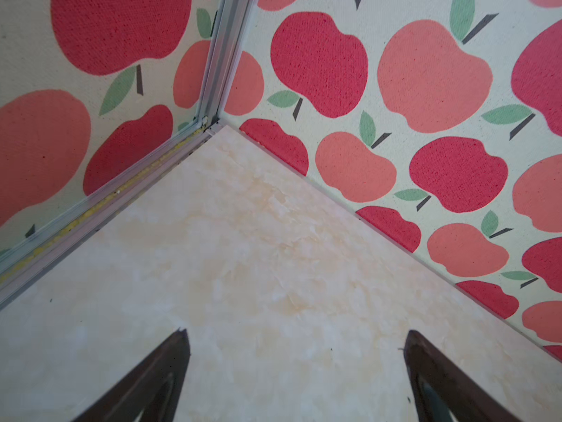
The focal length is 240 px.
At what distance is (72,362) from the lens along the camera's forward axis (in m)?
0.231

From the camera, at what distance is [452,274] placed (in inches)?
23.62

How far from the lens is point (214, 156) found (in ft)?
1.463

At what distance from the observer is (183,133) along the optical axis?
49.9 cm

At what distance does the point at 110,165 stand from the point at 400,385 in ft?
1.772

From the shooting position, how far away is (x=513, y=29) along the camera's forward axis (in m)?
0.314

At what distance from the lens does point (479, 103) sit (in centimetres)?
37.7

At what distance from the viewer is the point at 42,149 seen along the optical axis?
0.253m

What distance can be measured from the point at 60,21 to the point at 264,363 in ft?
1.218

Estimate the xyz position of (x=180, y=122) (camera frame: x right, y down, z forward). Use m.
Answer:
(-0.200, -0.168, 0.487)

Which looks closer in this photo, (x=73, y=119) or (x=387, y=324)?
(x=73, y=119)

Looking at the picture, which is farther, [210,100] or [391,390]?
[210,100]

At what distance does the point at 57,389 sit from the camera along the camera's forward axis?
0.720ft

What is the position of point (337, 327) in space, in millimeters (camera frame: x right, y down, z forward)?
(90, 170, 368)

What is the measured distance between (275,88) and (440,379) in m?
0.494

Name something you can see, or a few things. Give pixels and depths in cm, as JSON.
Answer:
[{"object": "apple walls", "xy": [438, 73], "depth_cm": 37.3}]

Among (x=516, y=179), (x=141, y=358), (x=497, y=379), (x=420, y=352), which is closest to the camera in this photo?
(x=420, y=352)

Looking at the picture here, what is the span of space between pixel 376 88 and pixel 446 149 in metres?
0.179
